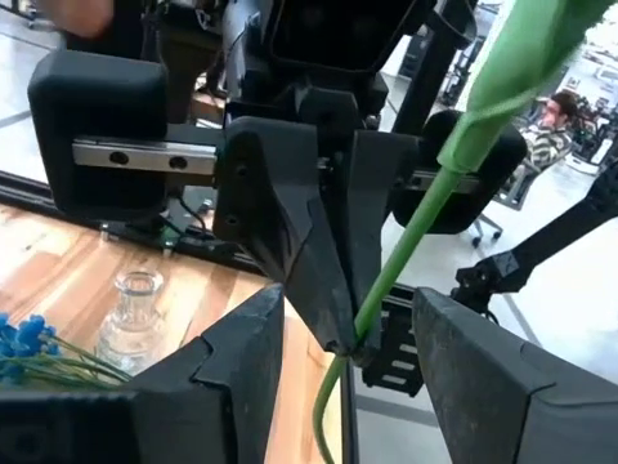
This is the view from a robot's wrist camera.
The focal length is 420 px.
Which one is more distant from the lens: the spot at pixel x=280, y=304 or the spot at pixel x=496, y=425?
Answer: The spot at pixel x=280, y=304 is further away.
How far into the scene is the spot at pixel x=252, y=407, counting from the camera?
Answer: Around 7.5 cm.
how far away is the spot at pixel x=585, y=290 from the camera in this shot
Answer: About 340.5 cm from the camera.
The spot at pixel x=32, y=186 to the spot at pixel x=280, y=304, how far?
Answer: ~82.4 cm
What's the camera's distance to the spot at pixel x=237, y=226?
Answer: 16.8 cm from the camera.
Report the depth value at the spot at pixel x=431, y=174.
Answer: 19.3 cm.
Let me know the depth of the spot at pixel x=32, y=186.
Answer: 75.2 cm from the camera.
